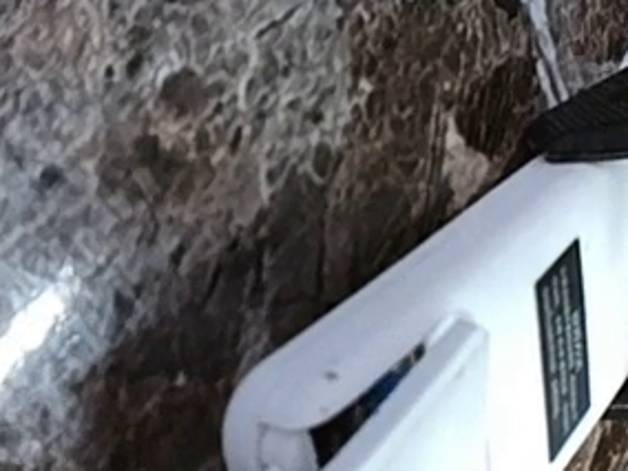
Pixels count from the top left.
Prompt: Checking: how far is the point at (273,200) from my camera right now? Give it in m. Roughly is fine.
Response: 0.10 m.

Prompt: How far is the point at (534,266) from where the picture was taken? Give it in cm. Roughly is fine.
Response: 11 cm.

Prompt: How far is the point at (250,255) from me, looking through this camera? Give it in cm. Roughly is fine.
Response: 10 cm.

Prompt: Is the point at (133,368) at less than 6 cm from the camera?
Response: No.

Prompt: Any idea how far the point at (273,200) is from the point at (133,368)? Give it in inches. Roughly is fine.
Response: 1 in.

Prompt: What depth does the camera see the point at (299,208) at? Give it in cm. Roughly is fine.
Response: 10 cm.

